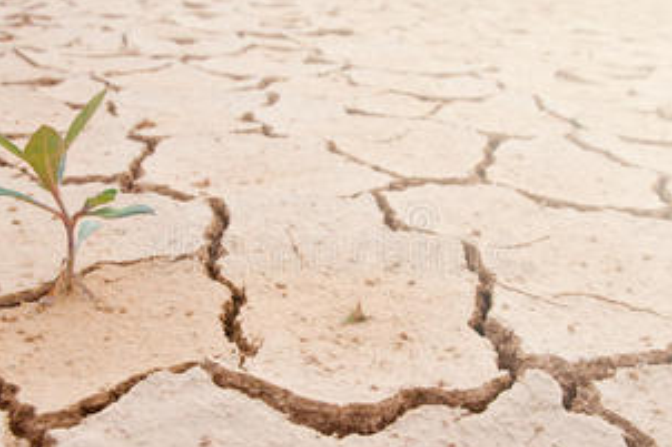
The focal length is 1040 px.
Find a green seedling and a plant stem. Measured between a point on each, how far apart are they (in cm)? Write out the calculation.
Green seedling: pixel (52, 179), depth ≈ 52.1 cm
Plant stem: pixel (70, 243), depth ≈ 52.7 cm
Gap across the image ≈ 3.3 cm
Depth gap = 52.7 - 52.1 = 0.6 cm
Total distance = √(gap across the image² + depth gap²) = √(3.3² + 0.6²) = 3.4 cm
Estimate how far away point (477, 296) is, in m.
0.565
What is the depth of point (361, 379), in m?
0.487
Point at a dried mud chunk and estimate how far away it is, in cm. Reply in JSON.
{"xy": [105, 332], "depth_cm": 50.9}
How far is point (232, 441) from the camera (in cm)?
45.0
